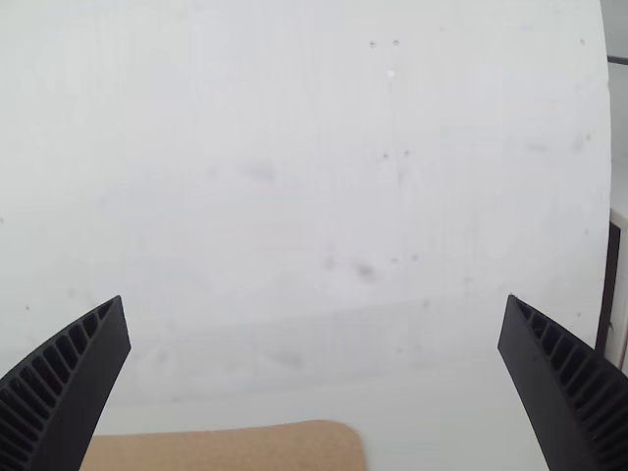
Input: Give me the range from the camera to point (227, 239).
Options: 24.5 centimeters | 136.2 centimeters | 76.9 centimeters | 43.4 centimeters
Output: 76.9 centimeters
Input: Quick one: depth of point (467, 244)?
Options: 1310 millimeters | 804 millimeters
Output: 804 millimeters
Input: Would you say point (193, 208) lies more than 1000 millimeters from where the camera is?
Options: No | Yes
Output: No
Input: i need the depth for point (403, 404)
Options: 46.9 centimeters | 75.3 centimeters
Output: 46.9 centimeters
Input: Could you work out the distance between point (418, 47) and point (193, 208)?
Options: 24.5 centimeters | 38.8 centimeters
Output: 38.8 centimeters
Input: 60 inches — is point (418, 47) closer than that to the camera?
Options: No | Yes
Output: Yes
